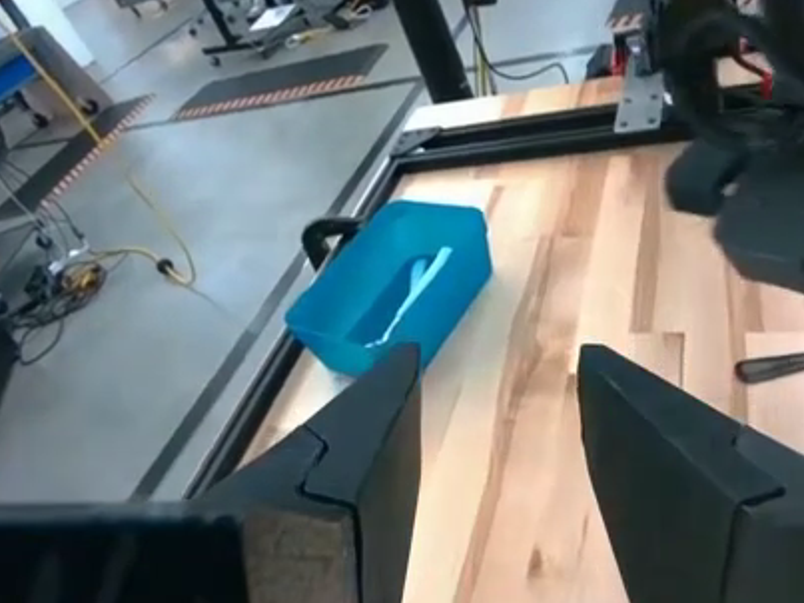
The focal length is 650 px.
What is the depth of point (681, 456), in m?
0.069
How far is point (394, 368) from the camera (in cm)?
9.4
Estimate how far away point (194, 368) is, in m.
2.104
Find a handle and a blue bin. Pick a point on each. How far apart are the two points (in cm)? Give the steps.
Handle: pixel (771, 368), depth ≈ 46.1 cm
Blue bin: pixel (364, 298), depth ≈ 66.0 cm
Difference in the image plane ≈ 31.8 cm
Depth difference = 66.0 - 46.1 = 19.9 cm
Straight-line distance = √(difference in the image plane² + depth difference²) = √(31.8² + 19.9²) = 37.5 cm
